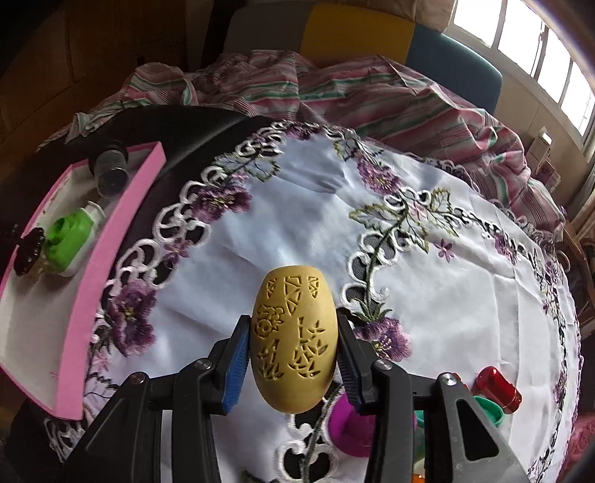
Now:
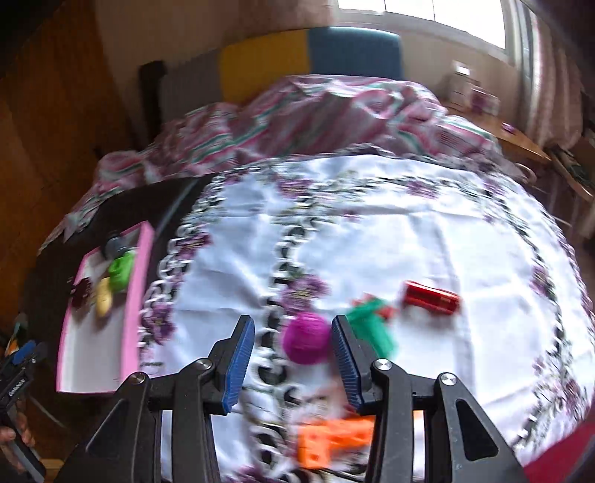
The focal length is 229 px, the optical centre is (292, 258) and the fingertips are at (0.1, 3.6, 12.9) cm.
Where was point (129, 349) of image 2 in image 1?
[78, 337]
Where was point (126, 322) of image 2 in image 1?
[81, 290]
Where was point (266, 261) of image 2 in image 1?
[330, 273]
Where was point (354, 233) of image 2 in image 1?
[445, 275]
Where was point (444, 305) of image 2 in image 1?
[509, 405]
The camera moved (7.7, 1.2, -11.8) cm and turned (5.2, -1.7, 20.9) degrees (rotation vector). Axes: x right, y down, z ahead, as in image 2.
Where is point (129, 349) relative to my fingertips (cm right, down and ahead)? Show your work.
Match in image 1: (78, 337)
Lens distortion: too large to triangulate
Estimated depth ≈ 20.8 cm
Right of the camera ≈ -19.6 cm
Down from the camera ≈ 10.9 cm
From the fingertips = (right, down, depth) − fingertips = (-19.6, 10.9, 20.8) − (0.1, 3.6, 12.9) = (-19.7, 7.3, 7.9) cm
Would closing now pinch that exact spot? no
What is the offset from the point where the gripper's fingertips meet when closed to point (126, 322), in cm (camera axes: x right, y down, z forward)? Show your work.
Match in image 1: (81, 290)
Lens distortion: too large to triangulate
Estimated depth ≈ 22.0 cm
Right of the camera ≈ -20.6 cm
Down from the camera ≈ 7.9 cm
From the fingertips = (right, down, depth) − fingertips = (-20.6, 7.9, 22.0) − (0.1, 3.6, 12.9) = (-20.7, 4.3, 9.1) cm
Would closing now pinch that exact spot? no
